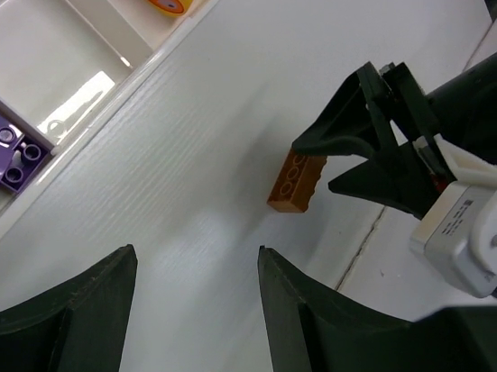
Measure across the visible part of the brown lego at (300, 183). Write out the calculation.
Real size ≈ 3.6 cm
Opposite edges: (278, 174), (314, 189)
Size in the image = sqrt((314 - 278)^2 + (189 - 174)^2) = 39 px
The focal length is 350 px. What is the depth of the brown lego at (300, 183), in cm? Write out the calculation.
Depth = focal length * real size / size in the image = 350 * 3.6 / 39 = 32.3 cm
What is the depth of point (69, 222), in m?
0.234
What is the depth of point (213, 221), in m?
0.290
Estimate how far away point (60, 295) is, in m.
0.093
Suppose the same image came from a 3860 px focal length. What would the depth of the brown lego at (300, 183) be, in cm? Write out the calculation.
Depth = focal length * real size / size in the image = 3860 * 3.6 / 39 = 356.3 cm
